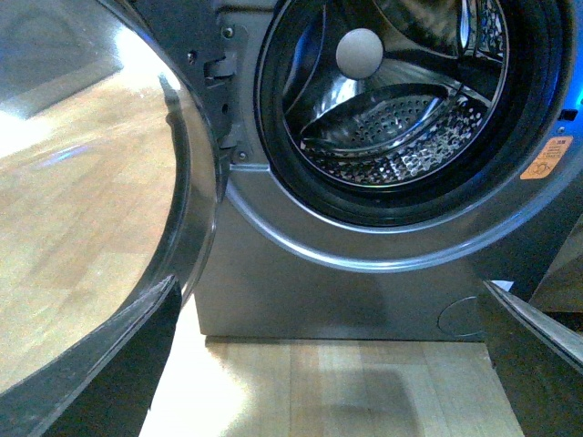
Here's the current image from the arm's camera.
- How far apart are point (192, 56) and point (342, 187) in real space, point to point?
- Around 304 millimetres, point to point.
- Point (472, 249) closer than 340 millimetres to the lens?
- no
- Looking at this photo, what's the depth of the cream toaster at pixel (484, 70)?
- I can't tell, because I don't see any cream toaster.
